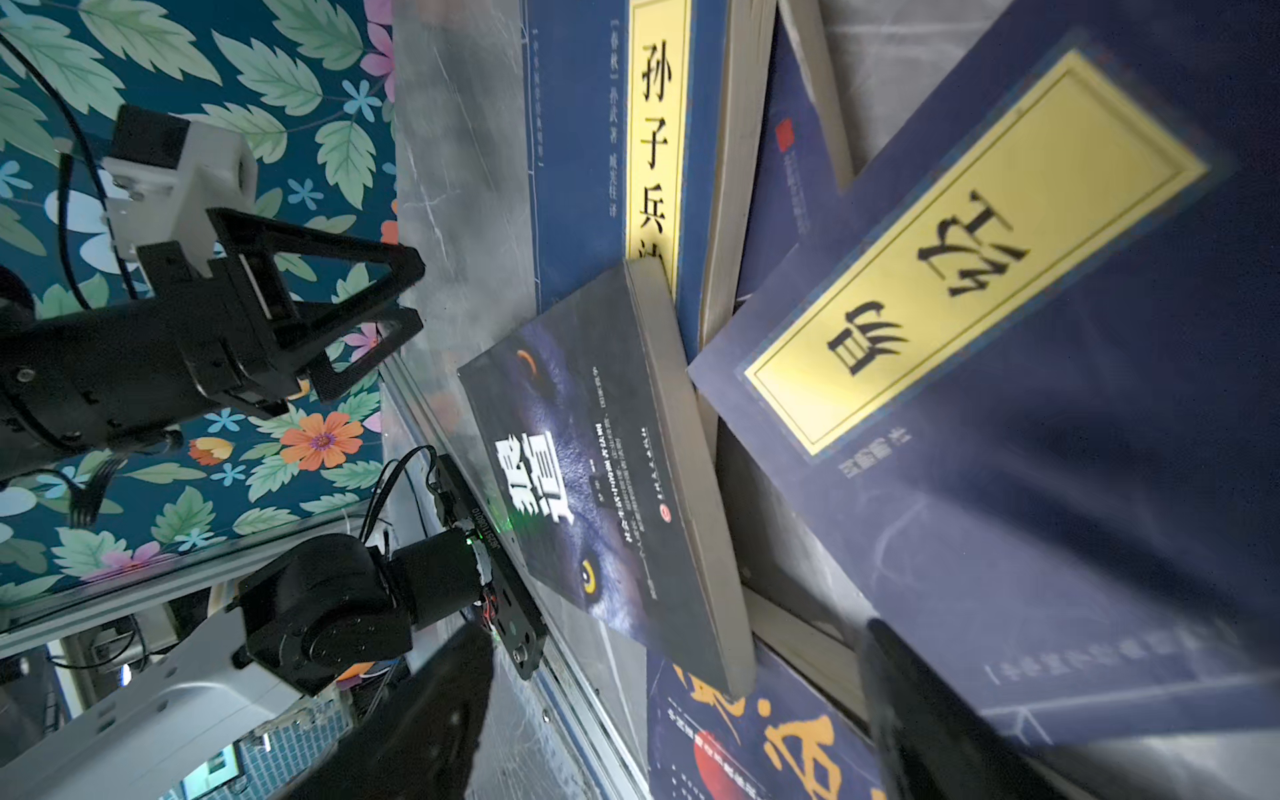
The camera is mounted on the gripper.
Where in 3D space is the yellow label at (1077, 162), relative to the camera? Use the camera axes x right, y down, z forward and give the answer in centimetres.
7.7, -4.0, 8.6
